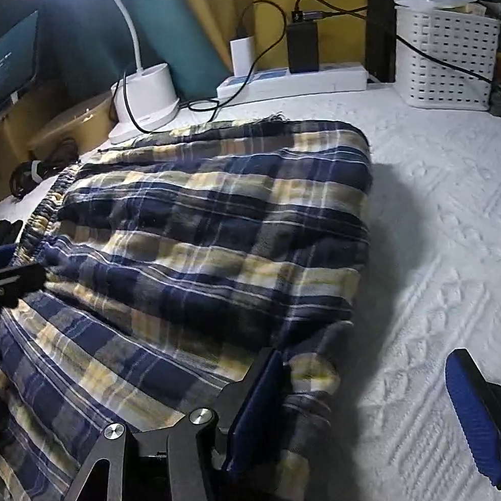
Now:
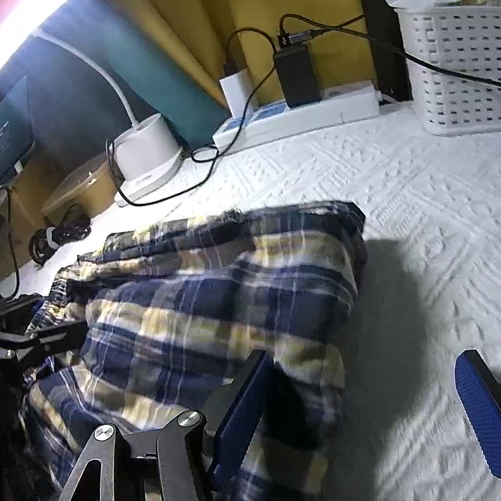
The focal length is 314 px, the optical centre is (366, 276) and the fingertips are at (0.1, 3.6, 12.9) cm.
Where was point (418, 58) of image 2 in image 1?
[412, 45]
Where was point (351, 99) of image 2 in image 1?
[345, 73]
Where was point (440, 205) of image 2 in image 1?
[421, 149]
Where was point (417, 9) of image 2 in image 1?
[418, 9]
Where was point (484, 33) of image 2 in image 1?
[466, 34]
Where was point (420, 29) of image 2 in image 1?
[418, 24]
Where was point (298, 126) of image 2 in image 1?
[296, 89]
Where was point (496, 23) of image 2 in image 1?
[476, 28]
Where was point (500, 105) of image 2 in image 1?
[469, 90]
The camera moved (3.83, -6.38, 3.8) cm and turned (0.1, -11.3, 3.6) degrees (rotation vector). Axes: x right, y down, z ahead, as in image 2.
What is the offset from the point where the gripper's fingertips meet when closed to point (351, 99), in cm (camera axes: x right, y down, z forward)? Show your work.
Match in image 1: (345, 73)
Lens distortion: too large to triangulate
Depth ≈ 28.5 cm
Right of the camera ≈ -1.5 cm
Down from the camera ≈ -18.1 cm
Offset = (right, down, depth) − fingertips = (-1.5, -18.1, 28.5) − (0.1, 3.6, 12.9) = (-1.6, -21.7, 15.6) cm
If I closed now, would that point be between the fingertips? no
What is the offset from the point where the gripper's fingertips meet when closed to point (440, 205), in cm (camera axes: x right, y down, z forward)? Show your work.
Match in image 1: (421, 149)
Lens distortion: too large to triangulate
Depth ≈ 19.1 cm
Right of the camera ≈ 4.7 cm
Down from the camera ≈ -4.5 cm
Offset = (right, down, depth) − fingertips = (4.7, -4.5, 19.1) − (0.1, 3.6, 12.9) = (4.6, -8.1, 6.2) cm
If I closed now, would that point be between the fingertips? no
